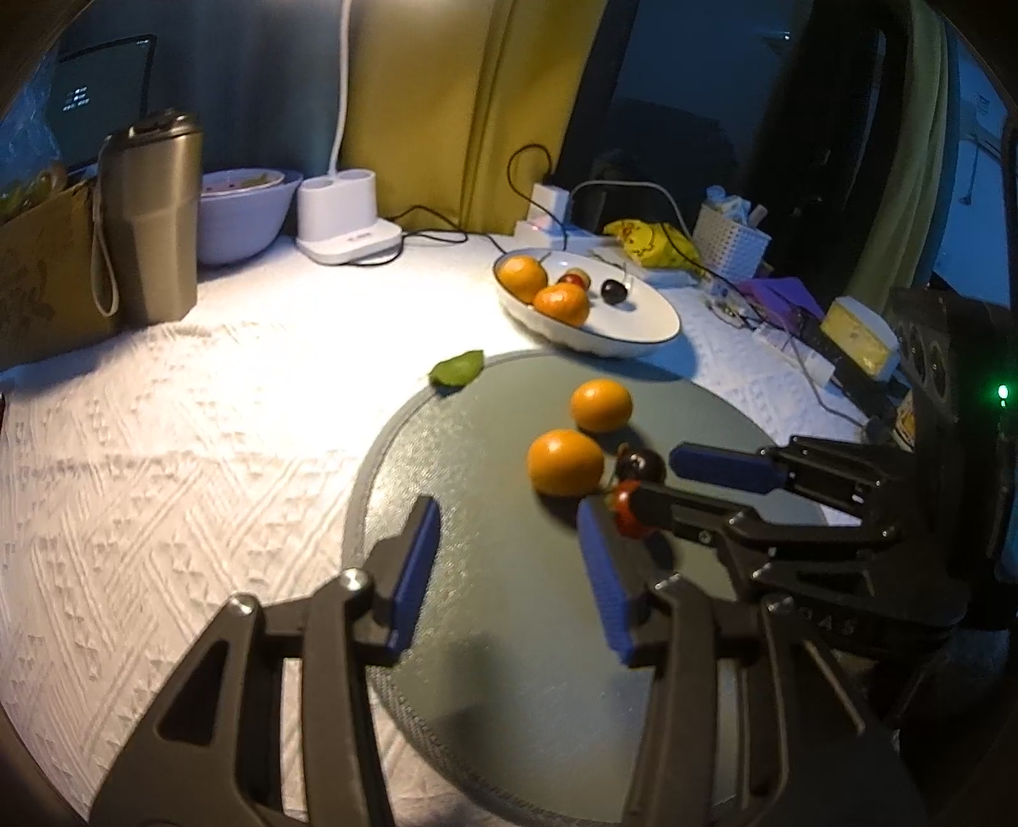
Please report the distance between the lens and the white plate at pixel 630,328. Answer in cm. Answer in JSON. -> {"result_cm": 34.5}
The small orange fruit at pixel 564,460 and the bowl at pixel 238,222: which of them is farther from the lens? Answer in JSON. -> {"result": "bowl"}
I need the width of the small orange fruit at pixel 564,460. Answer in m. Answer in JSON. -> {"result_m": 0.036}
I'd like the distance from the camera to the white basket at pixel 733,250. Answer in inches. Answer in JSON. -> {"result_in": 19.1}
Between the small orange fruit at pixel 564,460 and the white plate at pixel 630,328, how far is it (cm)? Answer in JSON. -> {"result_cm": 21.8}
